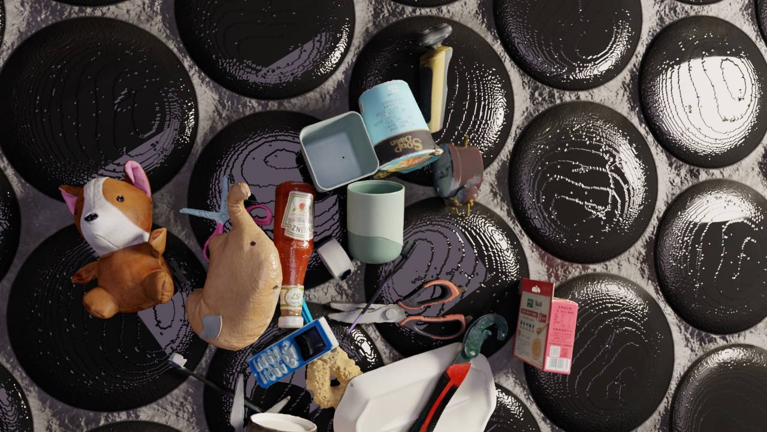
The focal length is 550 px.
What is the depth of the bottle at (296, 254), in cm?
78.2
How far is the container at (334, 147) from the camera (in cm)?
78.7
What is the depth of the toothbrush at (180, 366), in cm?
79.6
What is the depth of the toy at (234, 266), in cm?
74.7
